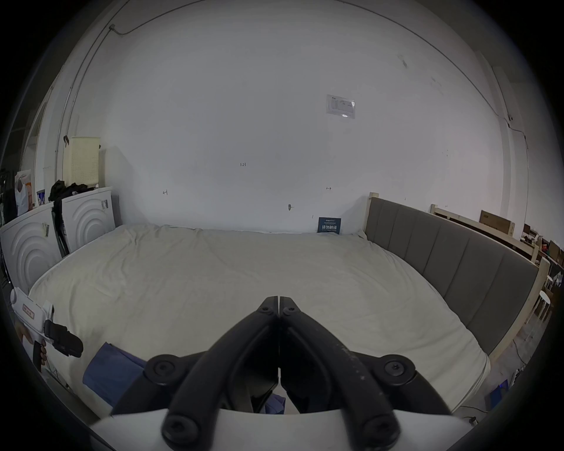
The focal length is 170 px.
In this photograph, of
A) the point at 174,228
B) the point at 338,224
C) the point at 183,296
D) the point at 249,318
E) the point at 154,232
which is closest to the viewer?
the point at 249,318

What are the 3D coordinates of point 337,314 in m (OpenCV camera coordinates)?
(0.170, 0.270, 0.448)

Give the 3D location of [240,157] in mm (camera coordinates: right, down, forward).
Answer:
(-290, -474, 1063)

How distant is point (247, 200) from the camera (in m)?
1.151

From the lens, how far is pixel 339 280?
0.613m

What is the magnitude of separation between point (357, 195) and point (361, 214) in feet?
0.520

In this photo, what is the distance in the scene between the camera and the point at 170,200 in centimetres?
111.0

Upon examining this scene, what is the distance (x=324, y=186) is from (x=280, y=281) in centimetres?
79.9

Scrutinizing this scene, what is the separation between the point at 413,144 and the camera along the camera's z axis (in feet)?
3.477

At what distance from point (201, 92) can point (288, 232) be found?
4.235 ft

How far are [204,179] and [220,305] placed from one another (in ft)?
3.069

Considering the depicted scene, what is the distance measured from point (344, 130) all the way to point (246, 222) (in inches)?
39.12

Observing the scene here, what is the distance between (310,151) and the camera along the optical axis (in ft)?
3.541

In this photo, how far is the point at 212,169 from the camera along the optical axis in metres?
1.073

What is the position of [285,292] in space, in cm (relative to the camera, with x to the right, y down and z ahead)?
(1.3, 22.8, 54.5)

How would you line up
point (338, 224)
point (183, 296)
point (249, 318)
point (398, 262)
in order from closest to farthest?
point (249, 318) → point (183, 296) → point (398, 262) → point (338, 224)

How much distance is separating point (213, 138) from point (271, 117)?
42.7 cm

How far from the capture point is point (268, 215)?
3.903 ft

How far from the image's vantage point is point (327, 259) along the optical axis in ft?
2.600

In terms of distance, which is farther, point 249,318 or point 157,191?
point 157,191

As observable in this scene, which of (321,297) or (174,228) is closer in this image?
(321,297)

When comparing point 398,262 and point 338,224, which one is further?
point 338,224

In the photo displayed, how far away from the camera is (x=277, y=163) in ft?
3.581
